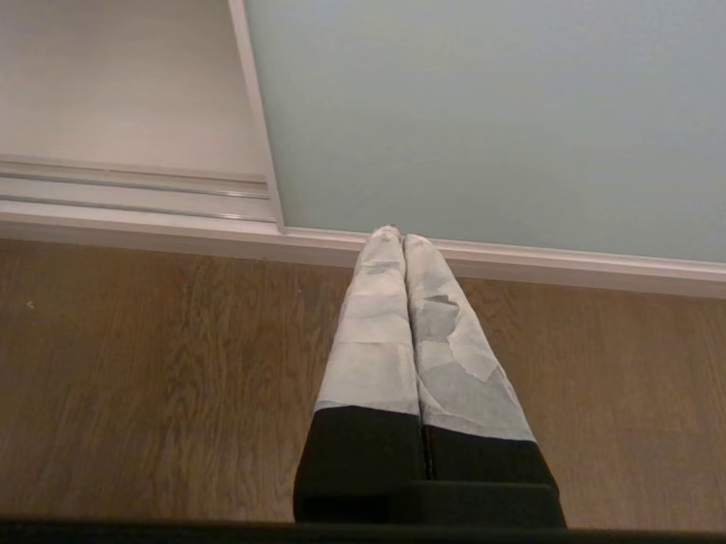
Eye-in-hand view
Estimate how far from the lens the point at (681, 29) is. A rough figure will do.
39 centimeters

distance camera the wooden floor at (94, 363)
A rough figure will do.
68 centimeters

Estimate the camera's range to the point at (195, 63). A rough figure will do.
83 centimeters

